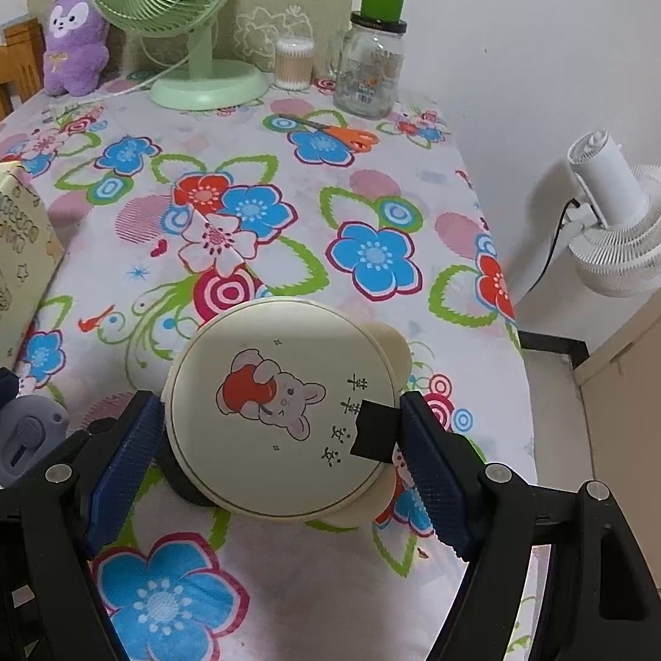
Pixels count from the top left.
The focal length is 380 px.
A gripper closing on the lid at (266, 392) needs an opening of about 5.9 centimeters.
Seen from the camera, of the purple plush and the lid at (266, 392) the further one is the purple plush.
